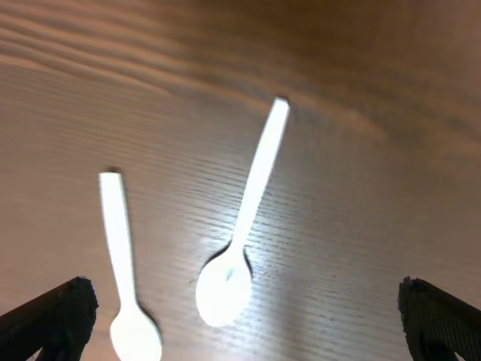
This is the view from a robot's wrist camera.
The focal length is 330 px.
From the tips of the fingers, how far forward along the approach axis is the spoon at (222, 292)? 10 centimetres
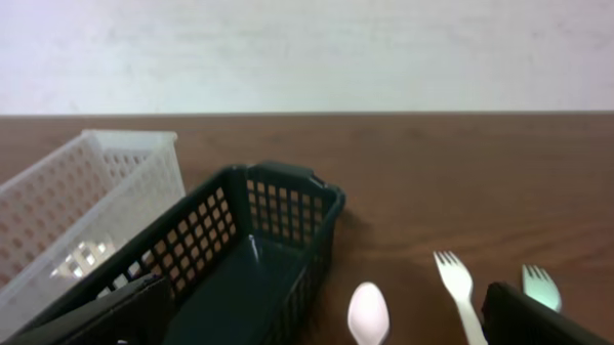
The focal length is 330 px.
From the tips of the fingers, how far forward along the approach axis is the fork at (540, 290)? 14 centimetres
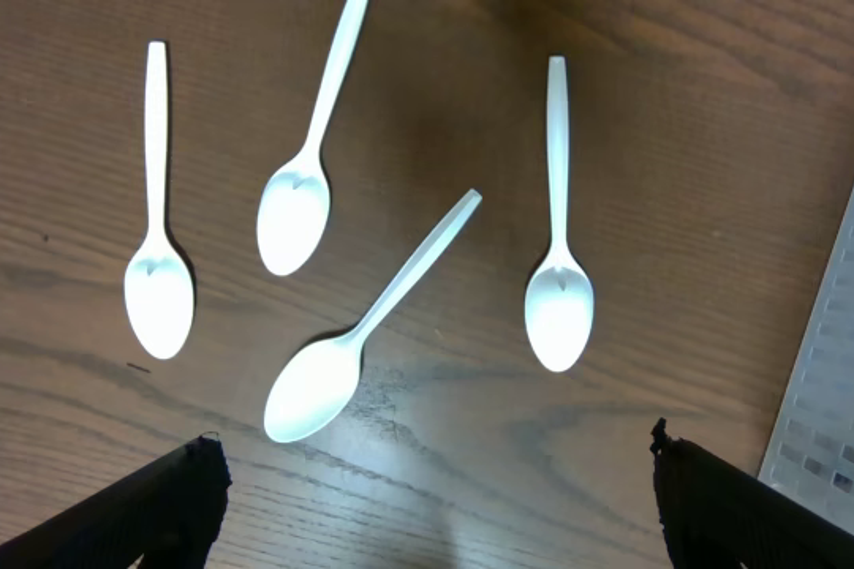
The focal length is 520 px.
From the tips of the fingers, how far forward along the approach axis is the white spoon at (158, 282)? 18 centimetres
